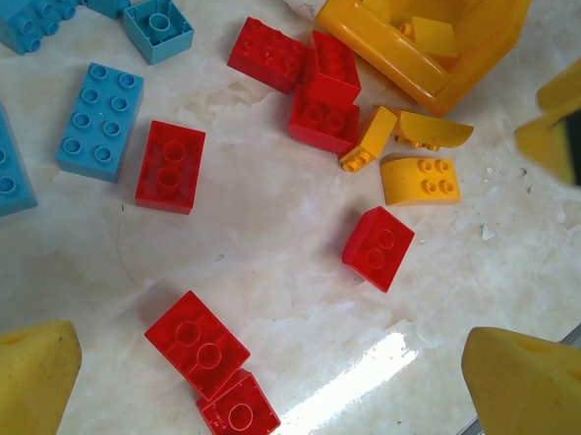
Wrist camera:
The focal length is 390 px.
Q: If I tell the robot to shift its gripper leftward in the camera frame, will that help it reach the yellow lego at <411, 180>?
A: no
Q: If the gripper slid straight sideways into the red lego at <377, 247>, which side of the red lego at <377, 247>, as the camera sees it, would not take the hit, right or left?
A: right
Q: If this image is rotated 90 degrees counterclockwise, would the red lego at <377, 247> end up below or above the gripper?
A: above
